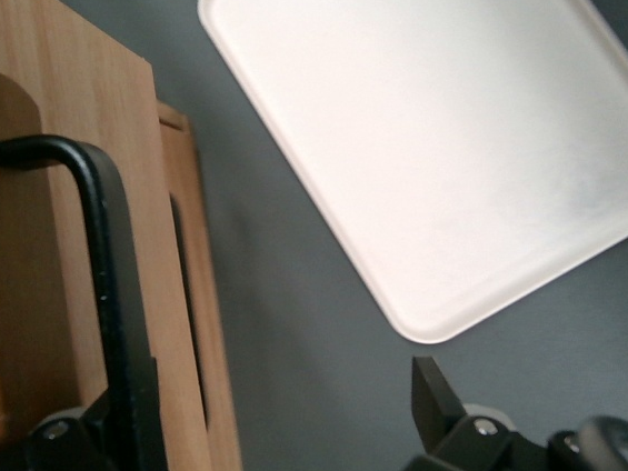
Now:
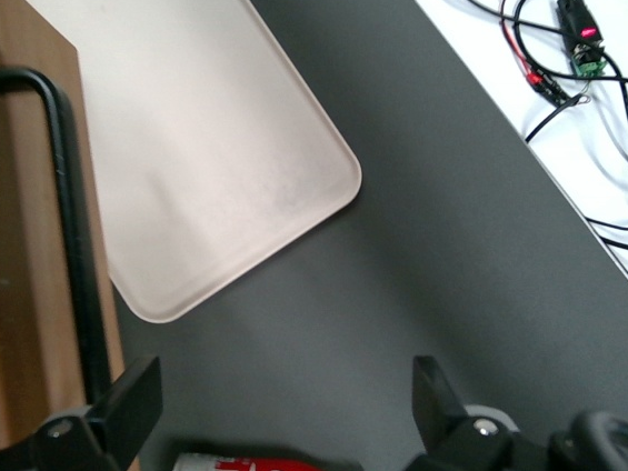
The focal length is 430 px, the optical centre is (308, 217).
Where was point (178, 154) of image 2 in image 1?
[446, 145]
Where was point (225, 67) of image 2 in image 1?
[505, 34]
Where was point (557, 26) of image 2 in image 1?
out of view
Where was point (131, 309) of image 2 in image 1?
[394, 327]
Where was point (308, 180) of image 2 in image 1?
[615, 175]
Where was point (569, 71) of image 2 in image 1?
out of view
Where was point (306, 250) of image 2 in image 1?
[609, 263]
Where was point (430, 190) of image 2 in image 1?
out of view
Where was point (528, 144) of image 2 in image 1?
out of view
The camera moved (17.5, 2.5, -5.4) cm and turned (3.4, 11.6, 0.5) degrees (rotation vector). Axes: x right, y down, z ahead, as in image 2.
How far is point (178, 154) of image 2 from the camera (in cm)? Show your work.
Same point in image 1: (446, 145)
Lens distortion: small
Without the rotation = (446, 145) rotated by (-3.4, -11.6, -0.5) degrees = (353, 173)
Disparity in x = 353 - 178 = 175 px
Pixels from centre = 353 - 308 = 45 px
Depth = (focal length * move right - pixels from centre * move ahead) / disparity = (430 * 17.5 - 45 * (-5.4)) / 175 = (7525 - (-243)) / 175 = 7768 / 175 = 44.4 cm
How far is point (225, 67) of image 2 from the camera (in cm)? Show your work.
Same point in image 1: (505, 34)
Lens distortion: small
Without the rotation = (505, 34) rotated by (-3.4, -11.6, -0.5) degrees = (403, 73)
Disparity in x = 403 - 225 = 178 px
Pixels from centre = 403 - 308 = 95 px
Depth = (focal length * move right - pixels from centre * move ahead) / disparity = (430 * 17.5 - 95 * (-5.4)) / 178 = (7525 - (-513)) / 178 = 8038 / 178 = 45.2 cm
